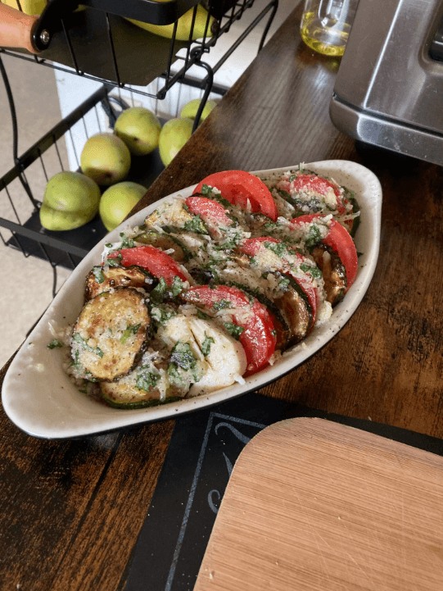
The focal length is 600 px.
Q: I'd like to know the width of the green apple near column 69, row 201. Answer in a sentence.
A: Side to side, the width of the green apple near column 69, row 201 is about 7.0 cm.
Q: For my lab report, what is the width of the browned zucchini slice near column 110, row 334? Answer in a sentence.
A: A gripper closing on the browned zucchini slice near column 110, row 334 needs an opening of about 5.7 cm.
Q: How wide is the layered vegetable dish near column 212, row 288 from the gripper's point of view? Answer in a sentence.
A: A gripper closing on the layered vegetable dish near column 212, row 288 needs an opening of about 11.8 cm.
Q: Depth estimate for the browned zucchini slice near column 110, row 334, please. Answer in a sentence.
A: The photo places the browned zucchini slice near column 110, row 334 at a depth of 33.8 cm.
Q: Estimate depth: the green apple near column 69, row 201. Answer in a sentence.
A: In this image, the depth of the green apple near column 69, row 201 is roughly 61.0 cm.
Q: how far between the green apple near column 69, row 201 and the red tomato slice near column 249, row 321
Answer in a sentence.
A: The Euclidean distance from the green apple near column 69, row 201 to the red tomato slice near column 249, row 321 measures 32.9 cm.
